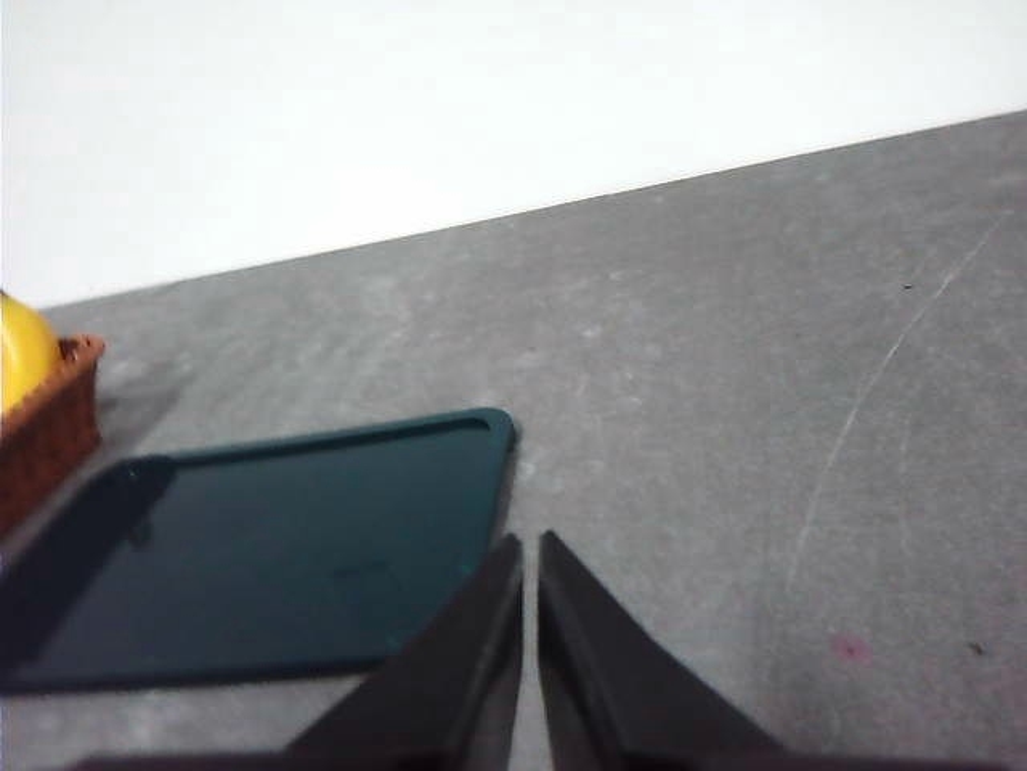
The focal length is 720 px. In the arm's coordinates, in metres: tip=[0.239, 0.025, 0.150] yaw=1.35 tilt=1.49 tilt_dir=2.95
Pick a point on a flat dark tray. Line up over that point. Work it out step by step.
Flat dark tray: pixel (275, 548)
Going straight down, the gripper lands: below the picture
Offset right in the picture ≈ -0.160 m
Offset up in the picture ≈ 0.182 m
Picture right, in the arm's axes = (cos(yaw), sin(yaw)) = (cos(1.35), sin(1.35)) = (0.219, 0.976)
Picture up, in the arm's axes = (-sin(yaw), cos(yaw)) = (-0.976, 0.219)
Move = offset right * picture right + offset up * picture up = -0.160 * (0.219, 0.976) + 0.182 * (-0.976, 0.219) = (-0.213, -0.116) m
Target = tip + move = (0.239, 0.025) + (-0.213, -0.116) = (0.026, -0.091) m
Length of the move = sqrt((-0.213)^2 + (-0.116)^2) = 0.243 m
Lined up already (within 0.02 m)? 0.243 >= 0.02, so no
